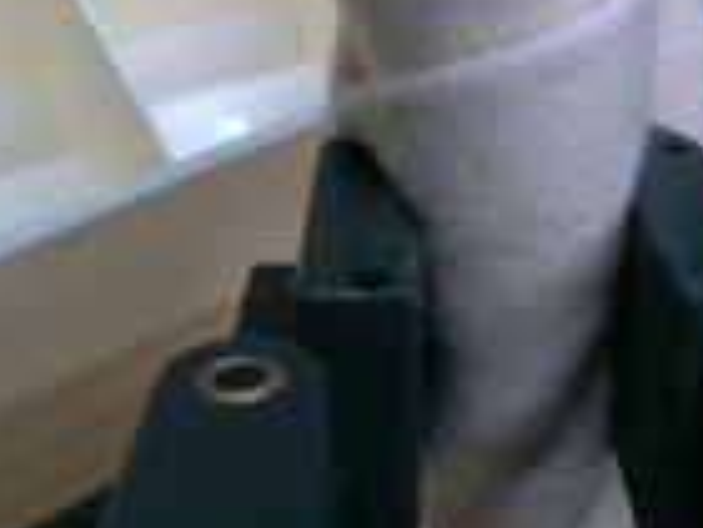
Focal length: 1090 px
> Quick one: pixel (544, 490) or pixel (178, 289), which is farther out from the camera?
pixel (178, 289)
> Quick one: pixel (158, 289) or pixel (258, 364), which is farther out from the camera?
pixel (158, 289)
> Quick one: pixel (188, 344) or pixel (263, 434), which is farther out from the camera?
pixel (188, 344)
